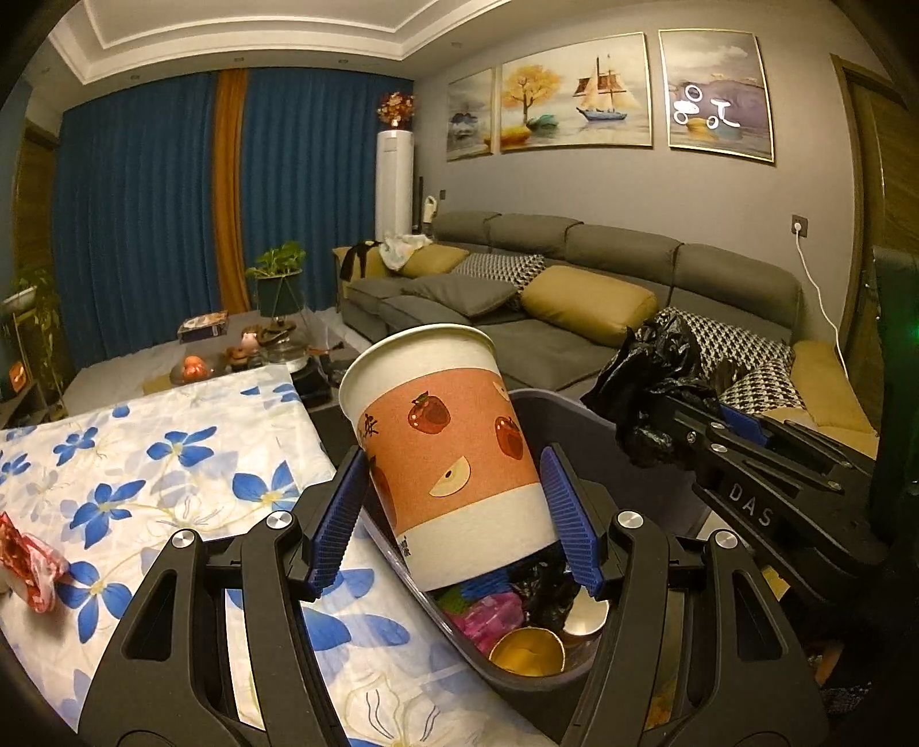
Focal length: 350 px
Input: Before I pick it up, is the paper cup at (441,447) wider than 8.9 cm?
Output: no
Input: Let me know the depth of the paper cup at (441,447). Report lengths in cm.
Output: 10.0
Input: Which one is closer to the lens, the pink wrapper or the gold-lined cup at (525,651), in this image?
Output: gold-lined cup
Input: What's the distance from my viewpoint to the tablecloth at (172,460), in cm?
Output: 28.9
